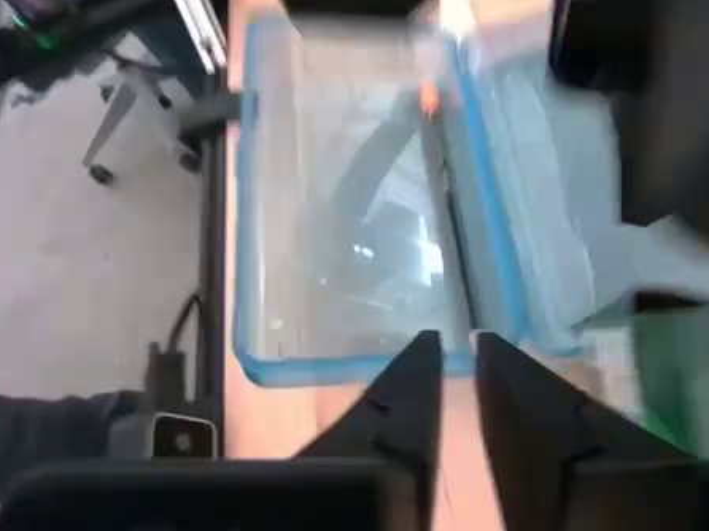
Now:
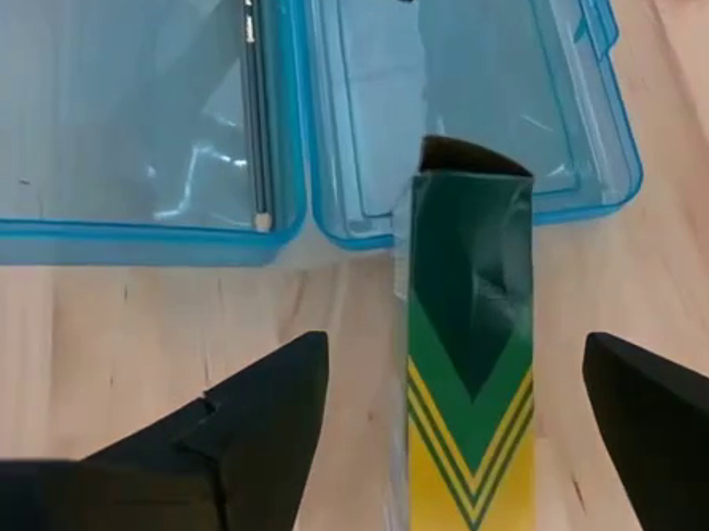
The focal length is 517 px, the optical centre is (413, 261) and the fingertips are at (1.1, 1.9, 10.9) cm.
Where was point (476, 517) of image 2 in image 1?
out of view
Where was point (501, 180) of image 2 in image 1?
[697, 308]
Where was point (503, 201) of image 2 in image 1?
[704, 323]
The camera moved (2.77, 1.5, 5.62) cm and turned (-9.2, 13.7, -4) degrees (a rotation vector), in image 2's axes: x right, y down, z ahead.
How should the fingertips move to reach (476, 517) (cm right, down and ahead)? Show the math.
Match in image 1: out of view, so can't triangulate
Estimated depth ≈ 9.8 cm
Right of the camera = (x - centre x) × depth / focal length = (476 - 413) × 9.8 / 517 = 1.2 cm
Down from the camera = (y - centre y) × depth / focal length = (517 - 261) × 9.8 / 517 = 4.9 cm
From the fingertips = (right, down, depth) - fingertips = (1.2, 4.9, 9.8) - (1.1, 1.9, 10.9) = (0.1, 3.0, -1.1) cm
If I closed now, would that point be between the fingertips? no
